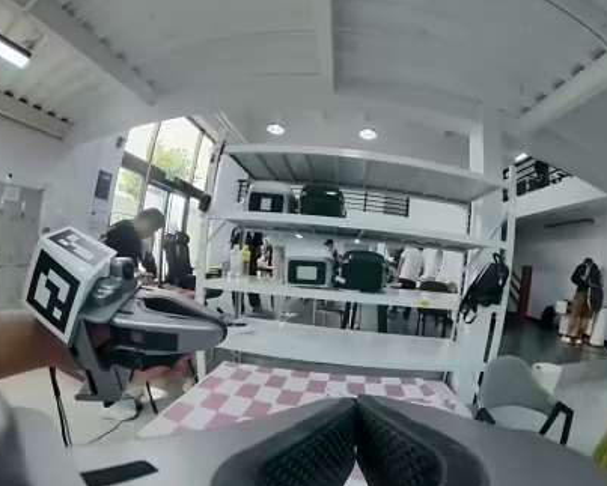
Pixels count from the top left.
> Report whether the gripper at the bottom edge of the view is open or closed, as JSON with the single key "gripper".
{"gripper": "closed"}
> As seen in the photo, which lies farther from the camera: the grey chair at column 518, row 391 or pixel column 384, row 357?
pixel column 384, row 357
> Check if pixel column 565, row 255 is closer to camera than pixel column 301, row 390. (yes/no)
no
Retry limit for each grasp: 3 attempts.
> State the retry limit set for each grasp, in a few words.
3 attempts
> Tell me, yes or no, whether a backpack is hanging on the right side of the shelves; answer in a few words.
Yes, a black one is.
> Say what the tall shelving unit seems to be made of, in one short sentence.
The shelving unit seems to be made of white painted metal.
